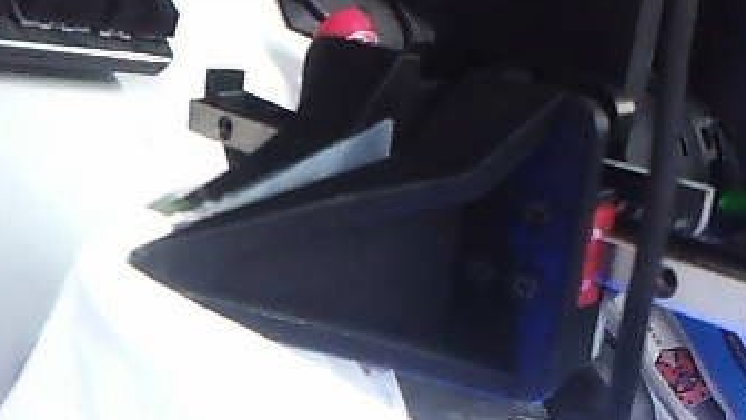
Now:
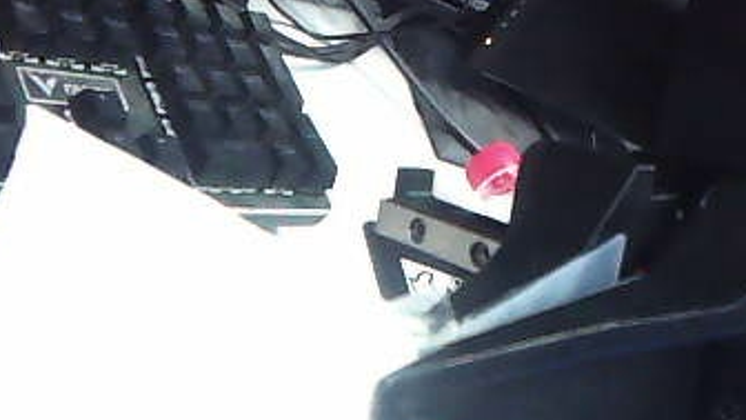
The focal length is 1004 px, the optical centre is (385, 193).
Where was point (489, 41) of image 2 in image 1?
out of view
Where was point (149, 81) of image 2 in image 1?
out of view
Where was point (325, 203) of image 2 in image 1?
[167, 51]
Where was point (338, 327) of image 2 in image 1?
moved
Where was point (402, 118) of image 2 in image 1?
out of view
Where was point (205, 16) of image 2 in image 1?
out of view
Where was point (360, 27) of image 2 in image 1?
out of view
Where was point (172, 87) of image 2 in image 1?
out of view
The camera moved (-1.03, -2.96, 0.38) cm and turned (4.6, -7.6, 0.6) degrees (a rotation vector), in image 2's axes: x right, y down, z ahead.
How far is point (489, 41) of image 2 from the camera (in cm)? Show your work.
Same point in image 1: out of view, so can't triangulate
Depth by eye ≈ 62.1 cm
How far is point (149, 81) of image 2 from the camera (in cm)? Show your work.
Same point in image 1: out of view, so can't triangulate
Depth by eye ≈ 40.5 cm
